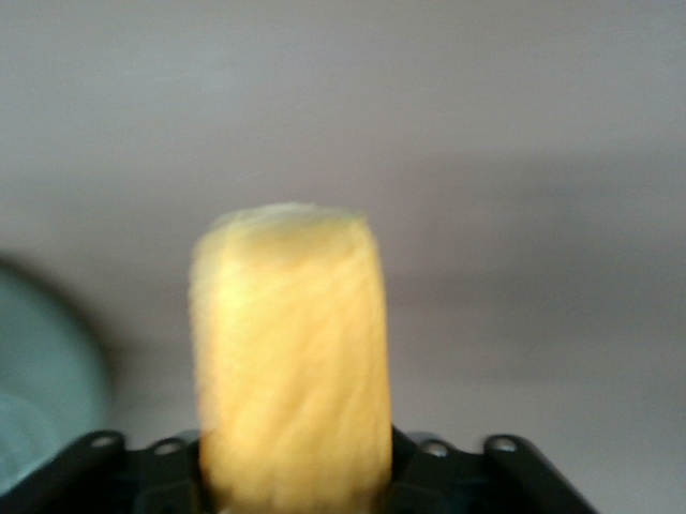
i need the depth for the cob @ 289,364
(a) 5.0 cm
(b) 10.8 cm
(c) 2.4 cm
b
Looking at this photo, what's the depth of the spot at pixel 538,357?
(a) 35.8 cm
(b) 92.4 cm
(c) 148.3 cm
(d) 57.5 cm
a
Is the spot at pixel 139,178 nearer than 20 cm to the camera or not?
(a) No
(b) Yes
a
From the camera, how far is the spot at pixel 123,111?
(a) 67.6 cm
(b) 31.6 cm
b
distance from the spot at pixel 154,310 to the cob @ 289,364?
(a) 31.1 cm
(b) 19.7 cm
a
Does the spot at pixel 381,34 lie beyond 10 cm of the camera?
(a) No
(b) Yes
b
